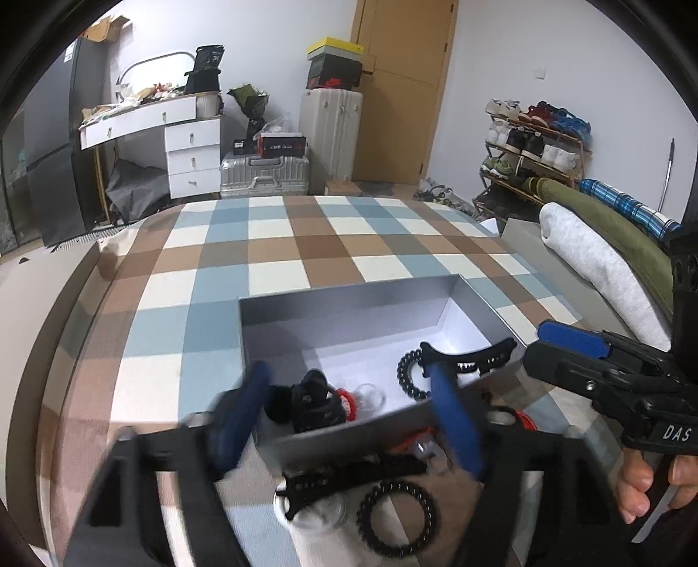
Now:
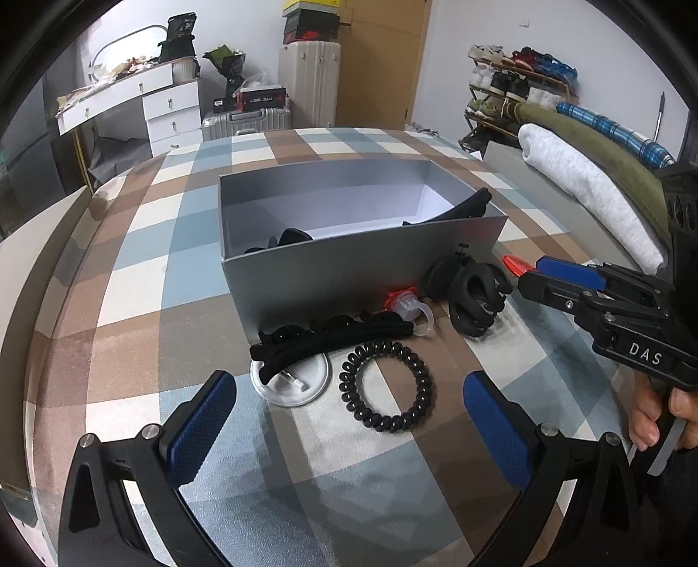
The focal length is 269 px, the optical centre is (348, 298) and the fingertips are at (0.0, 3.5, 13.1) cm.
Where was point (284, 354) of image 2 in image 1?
[308, 498]
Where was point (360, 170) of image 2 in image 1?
[383, 291]
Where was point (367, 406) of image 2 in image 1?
[380, 539]
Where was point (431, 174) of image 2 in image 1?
[456, 288]
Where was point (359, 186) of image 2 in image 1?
[381, 306]
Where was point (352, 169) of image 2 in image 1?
[374, 291]
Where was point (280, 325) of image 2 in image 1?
[303, 469]
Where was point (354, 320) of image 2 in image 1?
[372, 463]
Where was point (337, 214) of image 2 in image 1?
[357, 332]
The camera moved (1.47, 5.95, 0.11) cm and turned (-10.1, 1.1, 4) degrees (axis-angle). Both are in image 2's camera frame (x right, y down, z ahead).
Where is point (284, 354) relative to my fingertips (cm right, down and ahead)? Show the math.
Match in image 1: (308, 498)
Lens distortion: too large to triangulate
Estimated depth ≈ 13.1 cm
Right of the camera = (x − centre x) × depth / focal length = (284 − 348) × 13.1 / 269 = -3.1 cm
Down from the camera = (y − centre y) × depth / focal length = (354 − 298) × 13.1 / 269 = 2.7 cm
Offset = (right, down, depth) − fingertips = (-3.1, 2.7, 13.1) − (0.0, 3.5, 13.1) = (-3.1, -0.8, 0.0) cm
Would closing now pinch that exact spot? maybe
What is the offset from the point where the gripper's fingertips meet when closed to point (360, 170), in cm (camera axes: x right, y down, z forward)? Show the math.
Match in image 1: (383, 291)
Lens distortion: too large to triangulate
Estimated depth ≈ 19.7 cm
Right of the camera ≈ 0.9 cm
Down from the camera ≈ -10.2 cm
Offset = (right, down, depth) − fingertips = (0.9, -10.2, 19.7) − (0.0, 3.5, 13.1) = (0.9, -13.7, 6.6) cm
Would closing now pinch that exact spot? no
